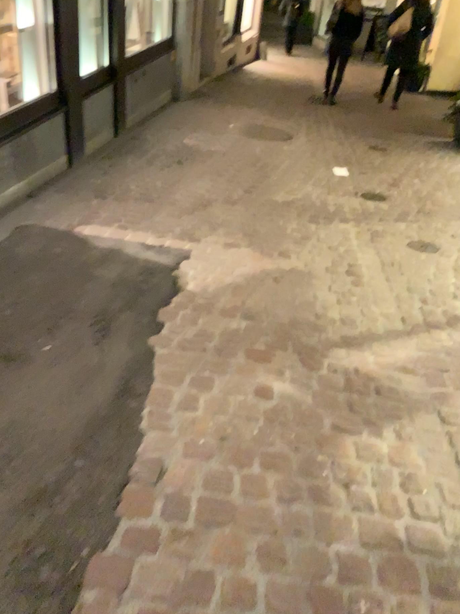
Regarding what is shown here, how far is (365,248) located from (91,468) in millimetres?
2368

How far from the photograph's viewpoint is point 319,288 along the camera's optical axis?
110 inches

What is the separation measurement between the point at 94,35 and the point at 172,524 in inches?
163

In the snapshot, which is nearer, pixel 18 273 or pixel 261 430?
pixel 261 430

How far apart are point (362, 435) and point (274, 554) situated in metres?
0.60

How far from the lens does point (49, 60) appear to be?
13.5 feet

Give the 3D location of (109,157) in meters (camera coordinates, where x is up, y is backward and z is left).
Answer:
(1.23, -4.41, 0.99)

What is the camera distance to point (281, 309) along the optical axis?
2.54 m

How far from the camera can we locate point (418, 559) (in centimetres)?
142

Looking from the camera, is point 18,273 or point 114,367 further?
point 18,273

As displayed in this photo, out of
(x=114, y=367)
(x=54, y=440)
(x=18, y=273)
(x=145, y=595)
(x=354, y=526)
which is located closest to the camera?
(x=145, y=595)

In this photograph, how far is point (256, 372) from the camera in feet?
6.80

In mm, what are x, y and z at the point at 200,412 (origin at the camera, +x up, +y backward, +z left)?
(-356, -1826, 98)

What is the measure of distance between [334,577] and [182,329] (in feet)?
3.89

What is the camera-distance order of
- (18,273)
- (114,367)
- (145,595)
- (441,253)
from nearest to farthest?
(145,595) → (114,367) → (18,273) → (441,253)

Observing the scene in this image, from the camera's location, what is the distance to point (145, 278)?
2628 mm

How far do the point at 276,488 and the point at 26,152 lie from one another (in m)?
2.63

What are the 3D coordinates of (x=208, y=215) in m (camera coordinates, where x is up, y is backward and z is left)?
(0.60, -3.54, 0.14)

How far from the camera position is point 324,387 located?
2041 mm

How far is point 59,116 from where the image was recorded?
3.59 metres

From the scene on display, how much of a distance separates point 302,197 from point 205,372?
247cm

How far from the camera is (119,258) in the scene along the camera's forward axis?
279 cm

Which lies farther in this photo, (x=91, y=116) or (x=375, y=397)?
(x=91, y=116)
